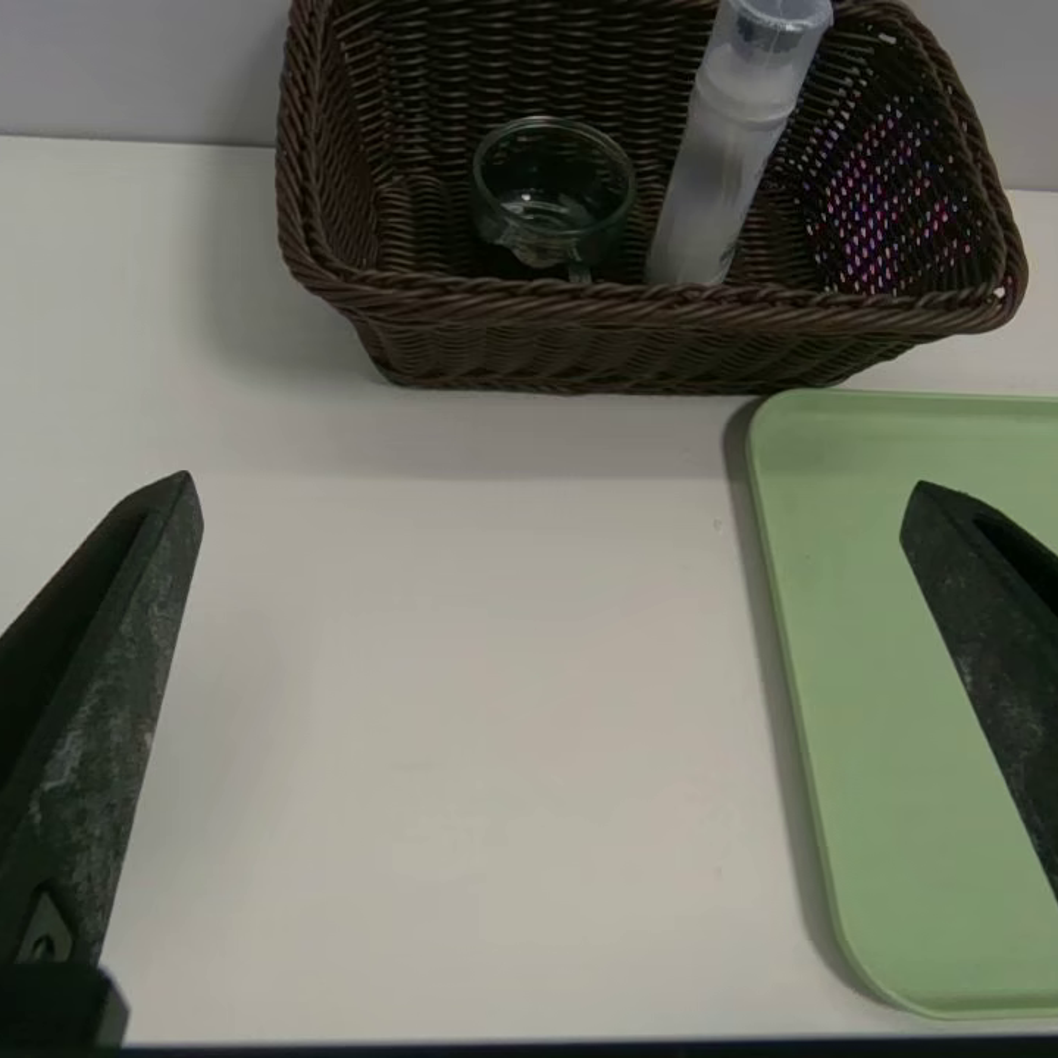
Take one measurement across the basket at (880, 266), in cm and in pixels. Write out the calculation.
Real size ≈ 29.8 cm
Opposite edges: (276, 196), (1005, 196)
Apparent size = 1005 - 276 = 729 px
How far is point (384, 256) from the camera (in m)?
0.466
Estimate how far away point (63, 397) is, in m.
0.426
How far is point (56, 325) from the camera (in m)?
0.447
